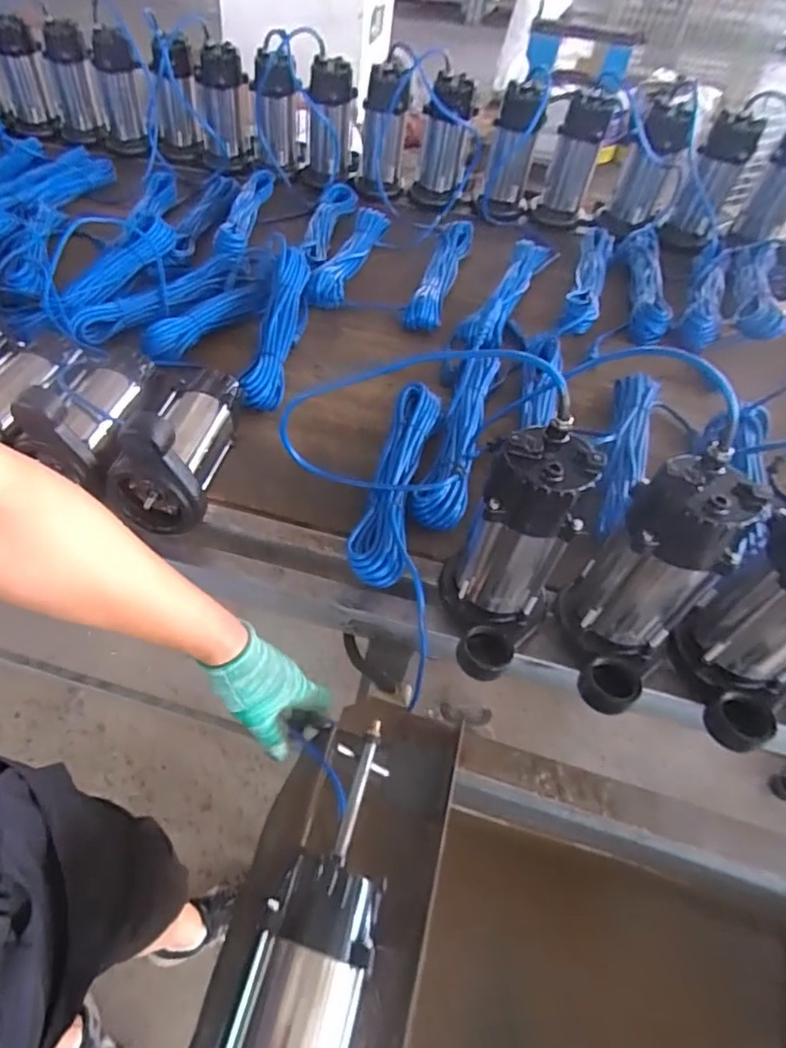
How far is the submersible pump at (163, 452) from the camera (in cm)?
76.3
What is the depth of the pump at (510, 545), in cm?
58.9
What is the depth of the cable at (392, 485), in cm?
79.1
